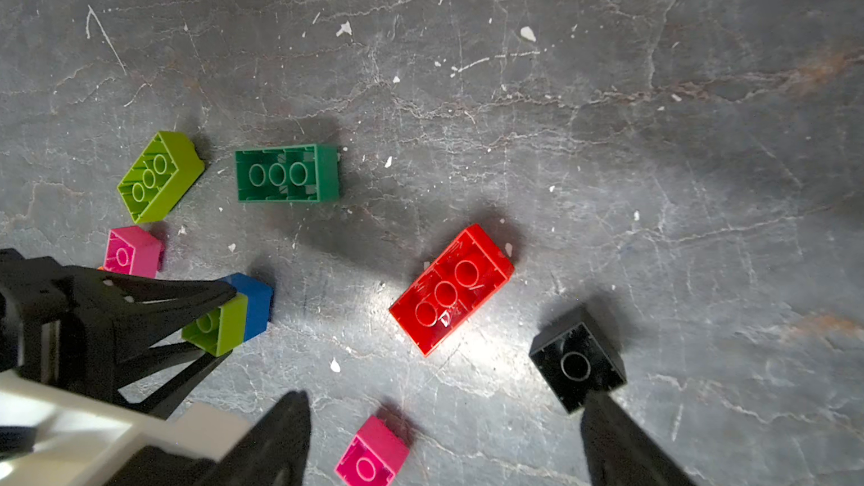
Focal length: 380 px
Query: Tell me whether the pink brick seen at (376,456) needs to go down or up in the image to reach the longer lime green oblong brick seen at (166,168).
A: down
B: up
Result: B
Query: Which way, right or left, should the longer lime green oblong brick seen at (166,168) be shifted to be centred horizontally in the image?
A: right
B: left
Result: A
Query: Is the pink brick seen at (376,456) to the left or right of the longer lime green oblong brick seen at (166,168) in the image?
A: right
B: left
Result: A
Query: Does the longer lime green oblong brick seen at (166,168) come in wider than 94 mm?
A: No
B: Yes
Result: A
